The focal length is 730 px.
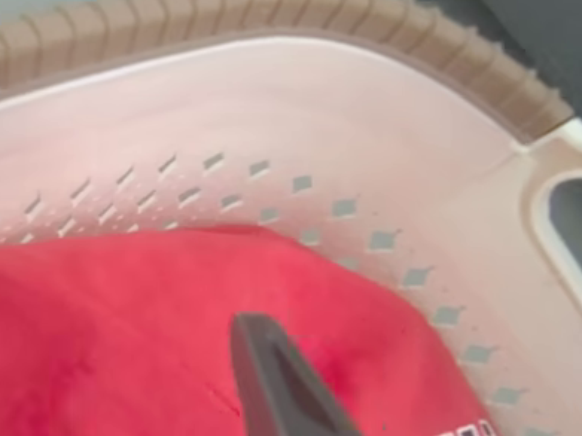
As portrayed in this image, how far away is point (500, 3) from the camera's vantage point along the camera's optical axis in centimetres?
34.9

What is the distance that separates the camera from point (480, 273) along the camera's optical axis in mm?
179

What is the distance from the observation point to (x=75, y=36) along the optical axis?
13.5 centimetres

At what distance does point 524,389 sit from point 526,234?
0.122 feet

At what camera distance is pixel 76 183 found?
170 mm

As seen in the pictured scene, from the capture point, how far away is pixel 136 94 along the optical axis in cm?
15.6

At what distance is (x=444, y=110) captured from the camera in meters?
0.165

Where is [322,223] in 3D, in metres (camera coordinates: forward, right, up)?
(0.189, 0.007, -0.002)

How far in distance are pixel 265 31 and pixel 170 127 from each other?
0.031 meters

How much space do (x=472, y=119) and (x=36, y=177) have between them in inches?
3.68

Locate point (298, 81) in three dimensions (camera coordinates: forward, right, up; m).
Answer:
(0.165, 0.001, 0.029)

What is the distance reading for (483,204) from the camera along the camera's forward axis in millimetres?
174

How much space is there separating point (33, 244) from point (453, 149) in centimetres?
9.8

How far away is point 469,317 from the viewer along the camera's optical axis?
183 mm

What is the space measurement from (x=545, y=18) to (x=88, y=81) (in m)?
0.242

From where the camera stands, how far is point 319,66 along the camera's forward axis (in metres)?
0.162

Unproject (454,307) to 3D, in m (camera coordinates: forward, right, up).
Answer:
(0.184, 0.037, -0.021)
